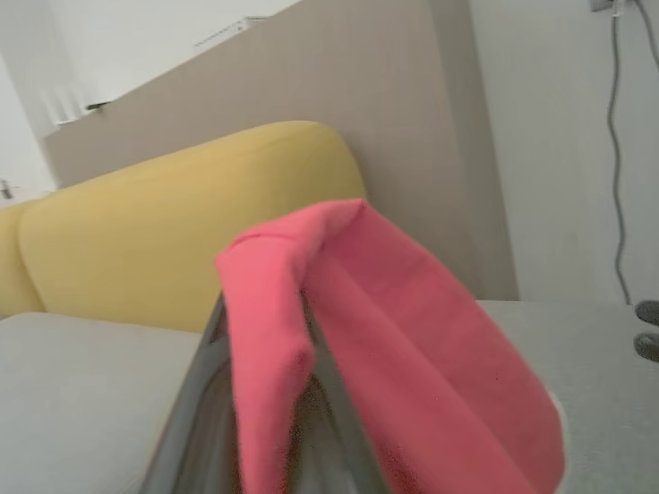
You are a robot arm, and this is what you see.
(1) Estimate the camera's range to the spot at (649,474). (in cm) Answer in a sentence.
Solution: That's 34.1 cm.
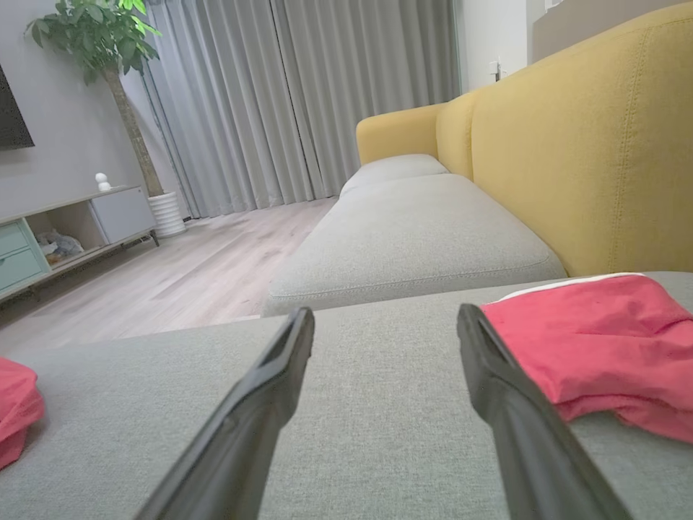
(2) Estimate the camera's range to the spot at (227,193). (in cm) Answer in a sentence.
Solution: That's 389.5 cm.
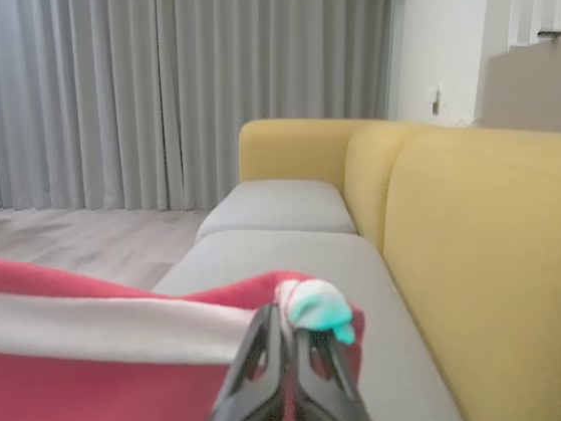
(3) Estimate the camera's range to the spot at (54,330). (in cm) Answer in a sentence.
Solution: That's 15.0 cm.
